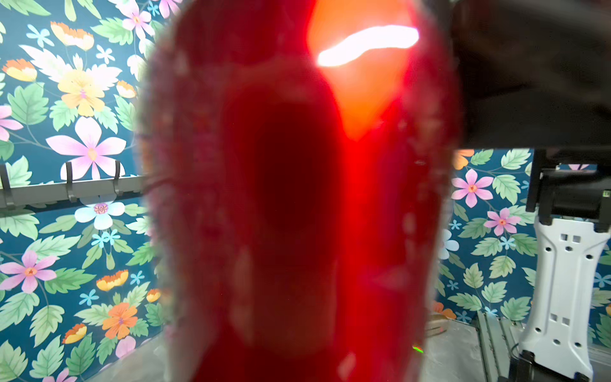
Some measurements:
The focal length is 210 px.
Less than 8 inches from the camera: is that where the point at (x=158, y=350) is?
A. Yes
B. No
B.
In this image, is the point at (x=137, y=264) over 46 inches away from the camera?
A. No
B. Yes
A.
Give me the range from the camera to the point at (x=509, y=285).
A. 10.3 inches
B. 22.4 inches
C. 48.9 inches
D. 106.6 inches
B.
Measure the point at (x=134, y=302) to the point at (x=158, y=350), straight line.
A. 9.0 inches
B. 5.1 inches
B.
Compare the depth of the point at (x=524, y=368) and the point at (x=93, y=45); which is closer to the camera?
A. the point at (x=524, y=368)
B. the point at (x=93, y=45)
A.
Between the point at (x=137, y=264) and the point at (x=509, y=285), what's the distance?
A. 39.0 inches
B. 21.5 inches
A.
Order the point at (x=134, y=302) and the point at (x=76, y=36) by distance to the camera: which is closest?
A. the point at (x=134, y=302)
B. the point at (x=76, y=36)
B.
